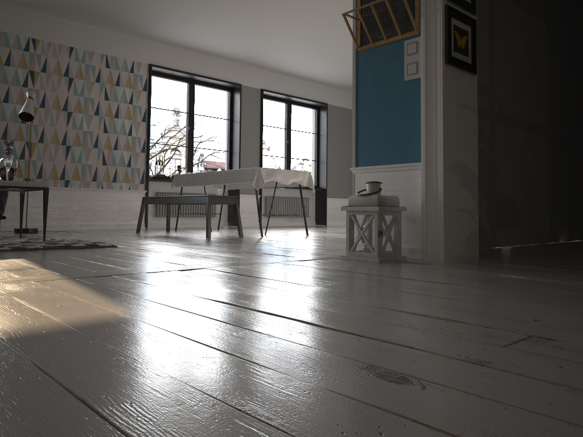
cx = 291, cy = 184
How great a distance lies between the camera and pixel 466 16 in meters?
3.16

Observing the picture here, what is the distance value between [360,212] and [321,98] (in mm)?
7983

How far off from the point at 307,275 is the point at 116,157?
606cm

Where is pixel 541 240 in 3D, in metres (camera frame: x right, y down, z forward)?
(2.47, 0.56, 4.97)

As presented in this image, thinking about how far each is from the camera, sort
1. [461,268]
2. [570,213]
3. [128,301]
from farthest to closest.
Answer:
[570,213] → [461,268] → [128,301]

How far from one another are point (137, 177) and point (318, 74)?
4144 millimetres

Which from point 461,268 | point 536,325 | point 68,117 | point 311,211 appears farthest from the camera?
point 311,211

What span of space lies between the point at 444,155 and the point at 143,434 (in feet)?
8.58

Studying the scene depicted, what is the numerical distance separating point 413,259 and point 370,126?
0.93 meters

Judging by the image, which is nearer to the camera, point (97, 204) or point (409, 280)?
point (409, 280)

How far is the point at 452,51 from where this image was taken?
120 inches

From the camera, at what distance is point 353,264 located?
276 centimetres

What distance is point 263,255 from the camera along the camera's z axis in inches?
131

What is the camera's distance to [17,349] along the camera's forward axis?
3.37 feet

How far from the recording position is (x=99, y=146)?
7.47m

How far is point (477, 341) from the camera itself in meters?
1.13

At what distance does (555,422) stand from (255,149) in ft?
29.2

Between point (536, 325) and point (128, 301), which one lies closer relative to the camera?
point (536, 325)

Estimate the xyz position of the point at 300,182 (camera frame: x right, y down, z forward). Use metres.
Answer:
(0.11, -0.01, 6.14)

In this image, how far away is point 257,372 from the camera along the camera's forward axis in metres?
0.89

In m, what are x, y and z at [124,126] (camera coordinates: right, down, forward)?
(-2.57, -0.89, 7.74)

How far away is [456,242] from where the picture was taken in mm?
3025

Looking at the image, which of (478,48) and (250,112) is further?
(250,112)
